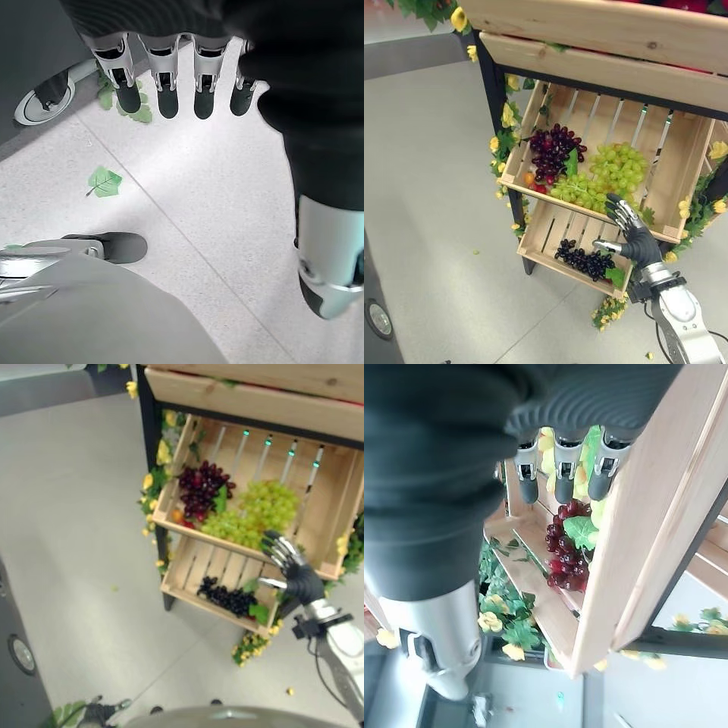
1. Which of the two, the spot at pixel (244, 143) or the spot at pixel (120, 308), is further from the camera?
The spot at pixel (244, 143).
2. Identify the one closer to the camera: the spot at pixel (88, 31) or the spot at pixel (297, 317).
The spot at pixel (88, 31).
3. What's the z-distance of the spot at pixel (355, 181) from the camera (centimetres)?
Roughly 6.0 centimetres.
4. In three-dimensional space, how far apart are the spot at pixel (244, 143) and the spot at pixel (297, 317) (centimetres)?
Roughly 51.7 centimetres.
